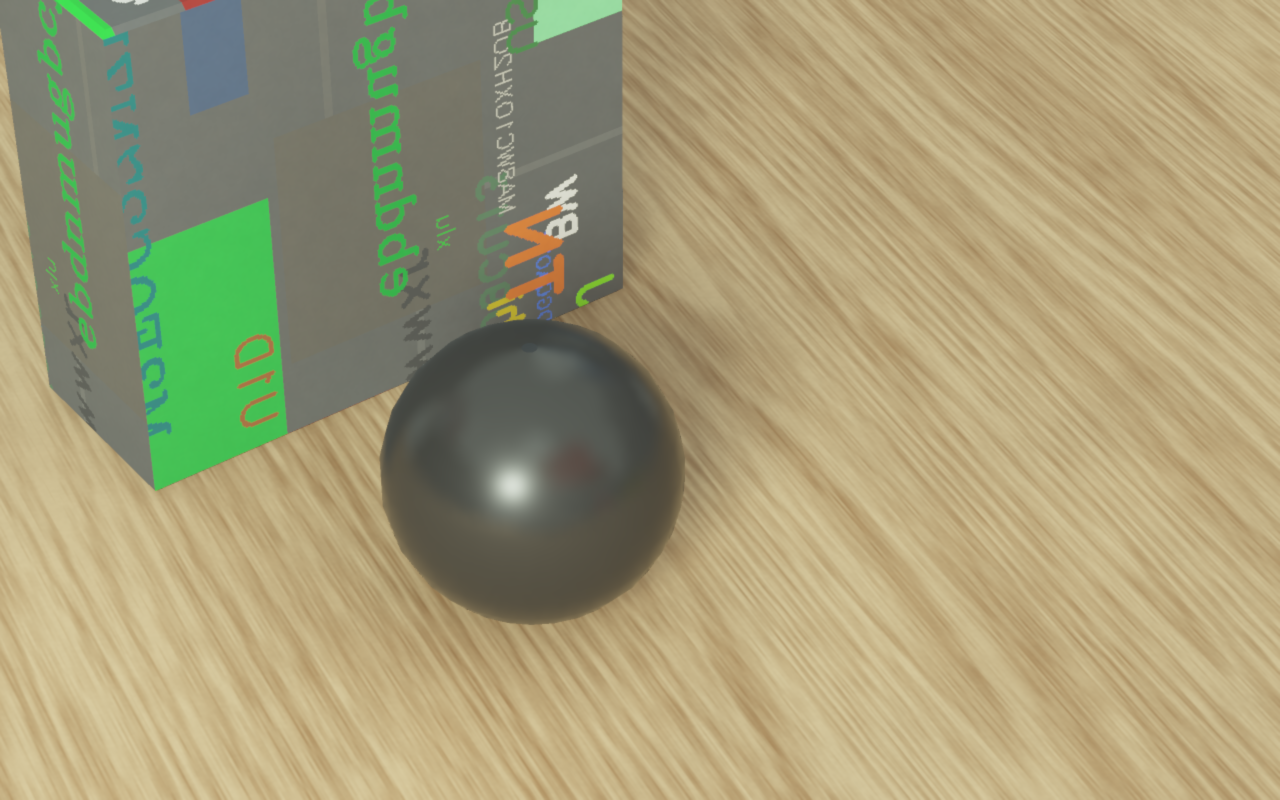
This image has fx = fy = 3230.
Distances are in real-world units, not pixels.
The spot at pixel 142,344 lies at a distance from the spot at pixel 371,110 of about 2 in.
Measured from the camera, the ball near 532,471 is 16 in away.
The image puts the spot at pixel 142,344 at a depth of 17 in.
